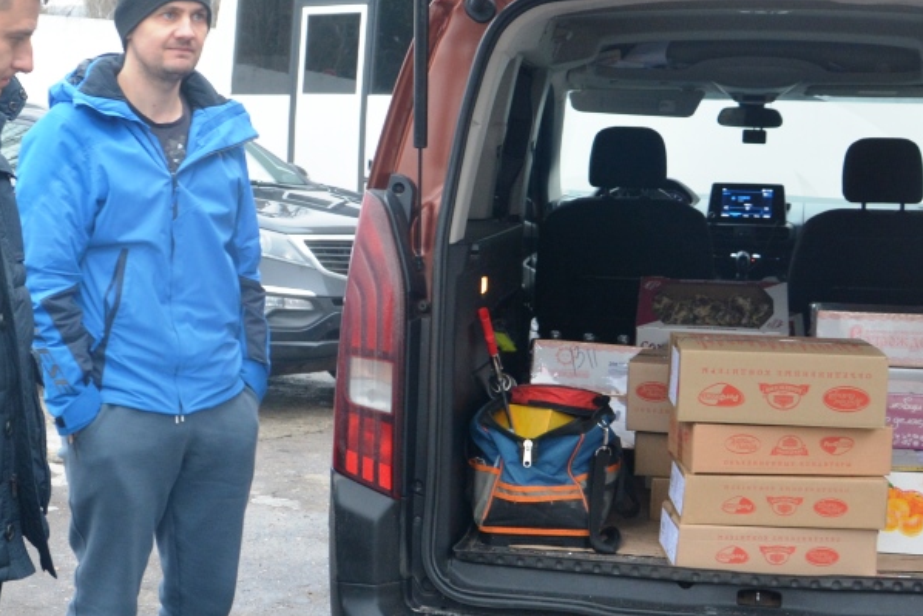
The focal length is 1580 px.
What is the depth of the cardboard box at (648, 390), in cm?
387.3
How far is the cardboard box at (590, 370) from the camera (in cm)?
414.5
